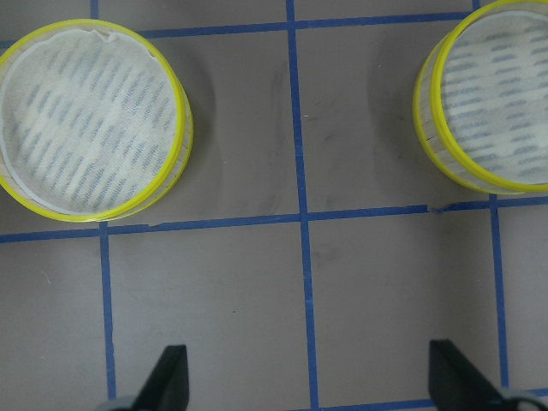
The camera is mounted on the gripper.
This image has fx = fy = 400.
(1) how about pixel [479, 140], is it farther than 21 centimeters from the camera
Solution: yep
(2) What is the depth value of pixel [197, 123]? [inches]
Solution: About 19.1 inches from the camera.
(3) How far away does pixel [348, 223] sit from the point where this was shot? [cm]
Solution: 48.8 centimeters.
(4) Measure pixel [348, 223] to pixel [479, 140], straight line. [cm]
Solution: About 18.2 centimeters.
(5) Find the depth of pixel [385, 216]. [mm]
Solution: The depth is 489 millimeters.
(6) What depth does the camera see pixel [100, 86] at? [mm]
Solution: Somewhere near 453 millimeters.
